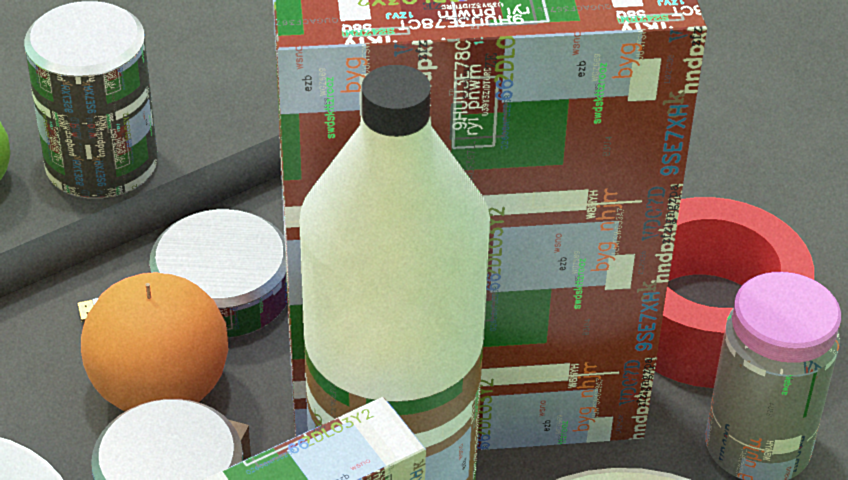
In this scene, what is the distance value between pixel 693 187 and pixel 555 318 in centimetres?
27.0

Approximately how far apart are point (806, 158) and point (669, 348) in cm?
23.0

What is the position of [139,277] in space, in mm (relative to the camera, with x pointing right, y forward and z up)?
(-162, 1050, -21)

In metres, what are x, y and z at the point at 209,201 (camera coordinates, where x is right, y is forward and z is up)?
(-0.138, 1.185, 0.025)

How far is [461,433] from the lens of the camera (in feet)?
3.013

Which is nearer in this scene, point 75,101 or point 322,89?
point 322,89

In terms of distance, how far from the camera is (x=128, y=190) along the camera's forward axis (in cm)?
120.2

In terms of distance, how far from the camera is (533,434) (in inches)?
41.38

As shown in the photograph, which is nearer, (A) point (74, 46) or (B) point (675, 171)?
(B) point (675, 171)

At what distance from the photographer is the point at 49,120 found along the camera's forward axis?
1.162 metres

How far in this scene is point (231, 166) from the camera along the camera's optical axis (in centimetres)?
119.1

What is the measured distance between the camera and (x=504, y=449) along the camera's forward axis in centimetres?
105.7

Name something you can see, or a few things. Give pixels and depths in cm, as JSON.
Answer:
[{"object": "can", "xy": [92, 99], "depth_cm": 114.1}, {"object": "jar", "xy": [773, 376], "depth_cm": 97.5}]

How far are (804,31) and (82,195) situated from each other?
1.752ft

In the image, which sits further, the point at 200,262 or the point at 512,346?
the point at 200,262

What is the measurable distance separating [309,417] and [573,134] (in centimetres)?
19.5

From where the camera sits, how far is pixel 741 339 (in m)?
0.979

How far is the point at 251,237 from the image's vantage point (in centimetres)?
112.9
